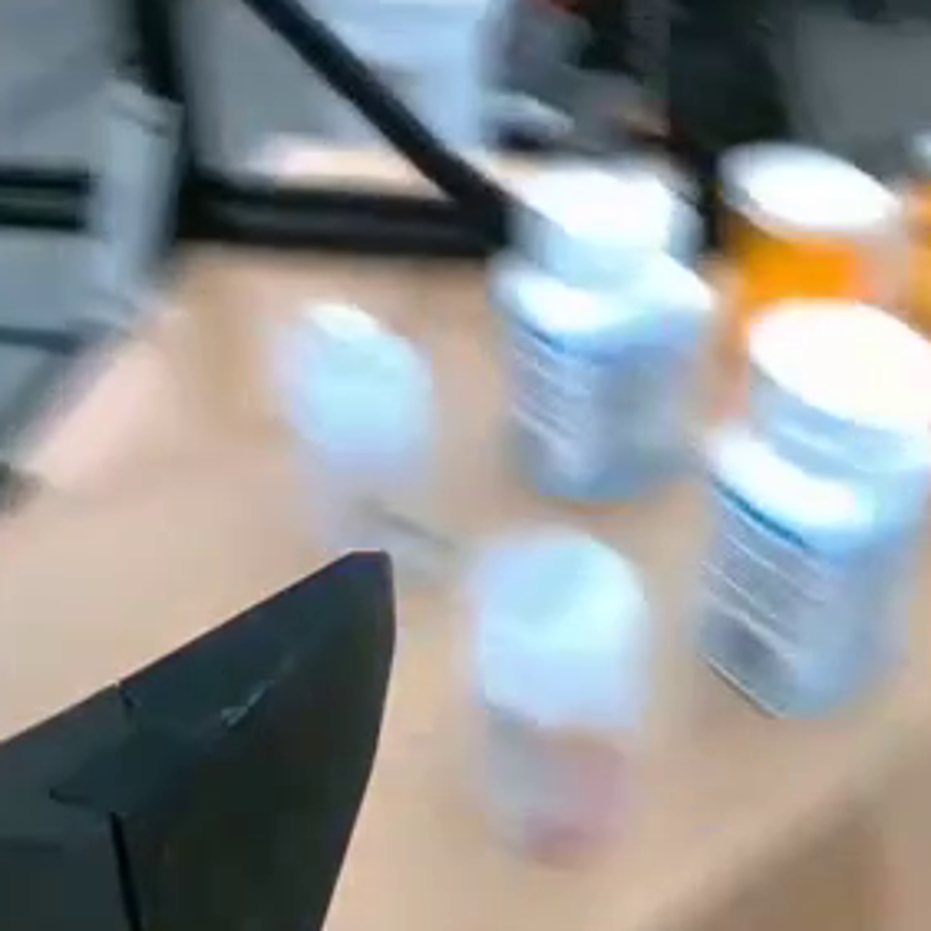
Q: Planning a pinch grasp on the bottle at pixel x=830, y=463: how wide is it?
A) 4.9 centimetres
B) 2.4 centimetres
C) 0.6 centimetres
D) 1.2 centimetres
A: A)
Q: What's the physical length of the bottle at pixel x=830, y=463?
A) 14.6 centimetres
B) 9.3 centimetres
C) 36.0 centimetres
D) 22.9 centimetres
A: B)
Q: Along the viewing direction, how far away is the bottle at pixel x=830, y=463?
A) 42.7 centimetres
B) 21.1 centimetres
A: B)
